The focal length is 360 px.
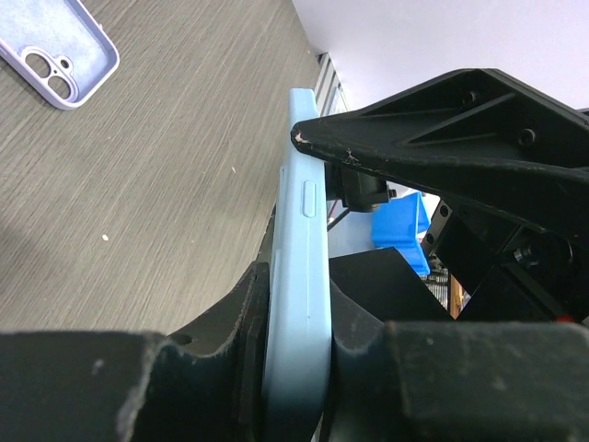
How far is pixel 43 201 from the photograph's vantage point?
248 mm

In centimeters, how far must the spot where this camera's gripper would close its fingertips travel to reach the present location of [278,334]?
7.4

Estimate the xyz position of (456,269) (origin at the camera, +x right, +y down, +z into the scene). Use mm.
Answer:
(83, 24, 186)

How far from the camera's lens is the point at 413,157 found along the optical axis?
0.114 m

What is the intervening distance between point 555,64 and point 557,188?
72.1 cm

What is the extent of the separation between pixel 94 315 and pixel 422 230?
0.938 m

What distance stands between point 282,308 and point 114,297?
0.259 m

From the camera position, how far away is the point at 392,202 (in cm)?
91.3

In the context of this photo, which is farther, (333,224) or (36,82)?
(333,224)

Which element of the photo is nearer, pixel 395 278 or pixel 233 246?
pixel 395 278

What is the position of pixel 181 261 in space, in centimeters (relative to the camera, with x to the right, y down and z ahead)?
(-11.2, 3.8, 35.7)

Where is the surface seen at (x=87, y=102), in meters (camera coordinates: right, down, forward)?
(-0.162, -0.094, 0.280)

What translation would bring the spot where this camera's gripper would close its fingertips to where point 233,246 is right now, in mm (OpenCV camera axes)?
(-70, 9, 279)

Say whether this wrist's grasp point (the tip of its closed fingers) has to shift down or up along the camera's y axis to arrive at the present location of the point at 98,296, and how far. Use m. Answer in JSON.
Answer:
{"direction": "down", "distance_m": 0.039}

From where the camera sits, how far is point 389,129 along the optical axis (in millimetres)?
130

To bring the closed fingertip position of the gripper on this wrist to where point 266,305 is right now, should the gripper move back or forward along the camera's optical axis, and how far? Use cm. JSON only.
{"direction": "back", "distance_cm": 5.4}

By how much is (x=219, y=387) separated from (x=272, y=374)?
2.3 centimetres

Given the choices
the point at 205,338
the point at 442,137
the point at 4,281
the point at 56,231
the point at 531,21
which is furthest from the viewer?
the point at 531,21

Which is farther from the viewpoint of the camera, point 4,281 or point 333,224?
point 333,224

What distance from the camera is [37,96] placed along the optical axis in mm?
248

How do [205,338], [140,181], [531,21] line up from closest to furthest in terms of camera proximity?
[205,338]
[140,181]
[531,21]

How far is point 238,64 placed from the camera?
1.503ft

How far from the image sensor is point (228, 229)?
423mm

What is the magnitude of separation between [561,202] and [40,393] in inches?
4.73

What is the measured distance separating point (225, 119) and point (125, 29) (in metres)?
0.140

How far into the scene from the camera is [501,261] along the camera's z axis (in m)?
0.159

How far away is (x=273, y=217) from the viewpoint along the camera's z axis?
508mm
